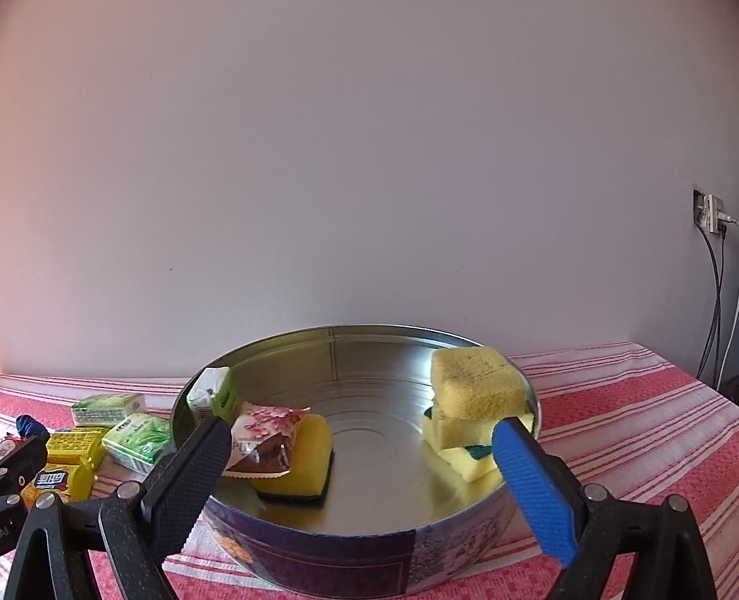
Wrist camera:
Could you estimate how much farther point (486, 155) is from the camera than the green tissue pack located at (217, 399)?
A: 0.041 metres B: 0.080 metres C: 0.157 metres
C

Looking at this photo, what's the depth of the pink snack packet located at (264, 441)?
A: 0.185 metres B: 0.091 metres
A

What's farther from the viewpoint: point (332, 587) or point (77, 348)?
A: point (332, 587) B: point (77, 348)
B

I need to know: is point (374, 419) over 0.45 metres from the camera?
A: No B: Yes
A

